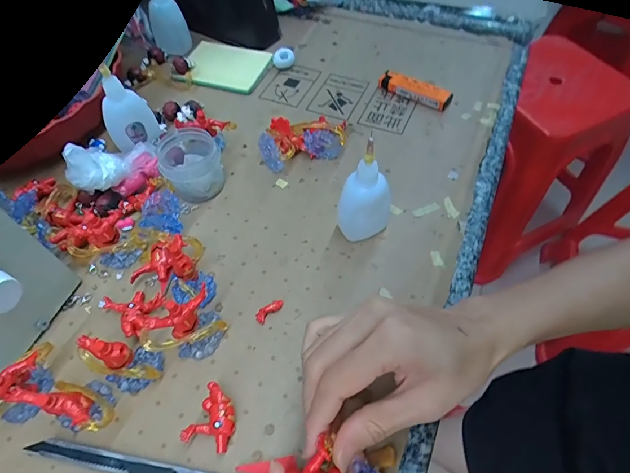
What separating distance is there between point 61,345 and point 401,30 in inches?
21.24

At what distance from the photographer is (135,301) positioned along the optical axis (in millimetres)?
313

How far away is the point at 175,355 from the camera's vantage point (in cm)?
29.5

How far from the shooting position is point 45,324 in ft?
1.01

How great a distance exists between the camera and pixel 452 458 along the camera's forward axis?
1.278ft

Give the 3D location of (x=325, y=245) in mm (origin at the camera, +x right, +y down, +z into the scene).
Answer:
(9, 8, 338)

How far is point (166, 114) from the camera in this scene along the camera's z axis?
43.7 cm

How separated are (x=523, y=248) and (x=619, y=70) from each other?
0.49 metres

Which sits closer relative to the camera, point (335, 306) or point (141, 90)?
point (335, 306)

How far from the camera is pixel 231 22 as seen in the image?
1.760 feet

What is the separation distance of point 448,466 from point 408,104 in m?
0.38

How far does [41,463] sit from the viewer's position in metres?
0.26

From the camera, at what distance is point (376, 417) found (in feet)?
0.69

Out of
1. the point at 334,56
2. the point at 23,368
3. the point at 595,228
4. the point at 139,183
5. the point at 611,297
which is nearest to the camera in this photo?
the point at 23,368

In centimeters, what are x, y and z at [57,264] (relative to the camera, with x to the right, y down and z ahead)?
(-20.2, 2.2, 31.2)

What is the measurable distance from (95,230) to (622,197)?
1061mm

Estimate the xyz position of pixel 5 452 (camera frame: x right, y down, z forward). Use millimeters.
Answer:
(-207, 144, 266)

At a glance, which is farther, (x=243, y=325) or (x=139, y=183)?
(x=139, y=183)

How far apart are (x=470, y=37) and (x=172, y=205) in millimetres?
451

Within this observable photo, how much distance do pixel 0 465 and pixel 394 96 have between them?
474mm

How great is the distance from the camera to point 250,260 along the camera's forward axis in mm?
339

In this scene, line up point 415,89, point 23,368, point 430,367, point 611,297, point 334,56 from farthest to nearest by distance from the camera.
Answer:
1. point 334,56
2. point 415,89
3. point 611,297
4. point 23,368
5. point 430,367

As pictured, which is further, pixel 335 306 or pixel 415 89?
pixel 415 89
